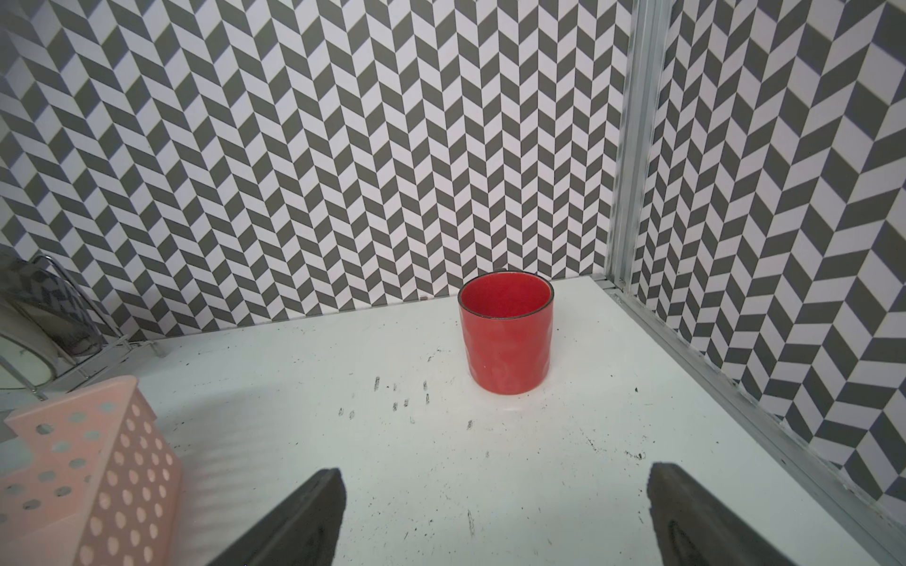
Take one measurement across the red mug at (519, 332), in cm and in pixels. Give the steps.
True size ≈ 8.1 cm
Opposite edges: (462, 332), (552, 332)
Apparent size = 552 - 462 = 90 px
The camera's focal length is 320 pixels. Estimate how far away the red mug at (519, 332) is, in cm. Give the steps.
Depth = focal length * true size / apparent size = 320 * 8.1 / 90 = 28.8 cm
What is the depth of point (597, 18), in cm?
36.8
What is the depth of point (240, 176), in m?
0.384
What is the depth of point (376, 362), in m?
0.366
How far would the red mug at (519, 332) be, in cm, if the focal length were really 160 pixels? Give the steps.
Depth = focal length * true size / apparent size = 160 * 8.1 / 90 = 14.4 cm
